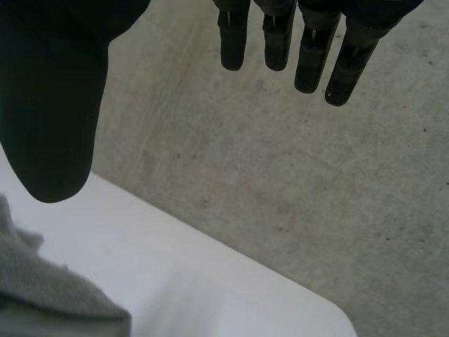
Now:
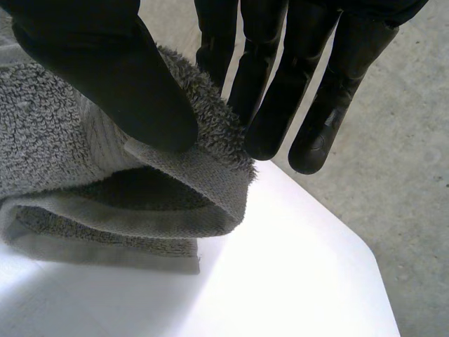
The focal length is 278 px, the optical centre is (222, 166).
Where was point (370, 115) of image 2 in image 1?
[307, 193]
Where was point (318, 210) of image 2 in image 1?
[287, 288]
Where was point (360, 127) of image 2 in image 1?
[302, 205]
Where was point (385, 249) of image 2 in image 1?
[357, 307]
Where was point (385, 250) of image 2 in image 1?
[357, 308]
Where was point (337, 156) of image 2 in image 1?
[290, 234]
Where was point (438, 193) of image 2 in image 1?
[382, 247]
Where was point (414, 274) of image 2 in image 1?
[389, 325]
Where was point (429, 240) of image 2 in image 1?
[390, 290]
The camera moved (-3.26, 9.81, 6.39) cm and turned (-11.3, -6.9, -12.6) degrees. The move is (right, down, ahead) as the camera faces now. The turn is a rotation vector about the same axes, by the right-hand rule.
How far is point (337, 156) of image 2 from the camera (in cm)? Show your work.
In image 1: (290, 234)
Lens distortion: small
Corrected for the turn = (290, 234) rotated by (11.3, 6.9, 12.6) degrees = (313, 196)
Shift in y = 196 - 156 = 40 px
Pixels from centre = 196 - 166 = 30 px
Depth = (focal length * move down - pixels from centre * move ahead) / shift = (278 * 9.81 - 30 * 6.39) / 40 = (2727.18 - 191.7) / 40 = 2535.48 / 40 = 63.4 cm
